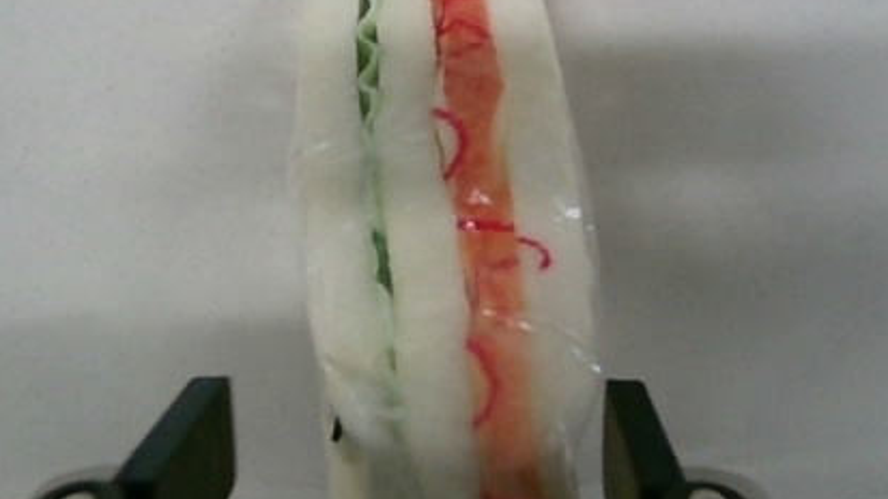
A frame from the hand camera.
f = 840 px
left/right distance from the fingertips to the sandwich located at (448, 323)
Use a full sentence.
Seen from the wrist camera, the sandwich located at (448, 323) is offset from the fingertips by 0.6 cm to the right.
